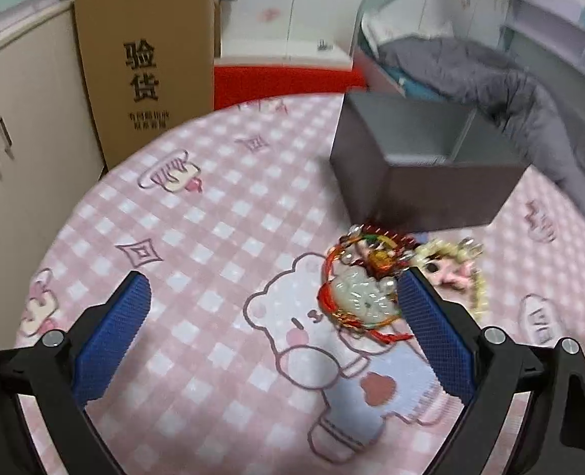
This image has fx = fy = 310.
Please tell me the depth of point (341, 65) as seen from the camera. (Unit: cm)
130.4 centimeters.

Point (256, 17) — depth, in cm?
131.6 centimeters.

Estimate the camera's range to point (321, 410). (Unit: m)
0.146 meters.

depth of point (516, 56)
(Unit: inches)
59.4 inches.

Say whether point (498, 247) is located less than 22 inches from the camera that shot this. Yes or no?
Yes.

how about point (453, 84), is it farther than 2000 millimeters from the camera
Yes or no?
No.

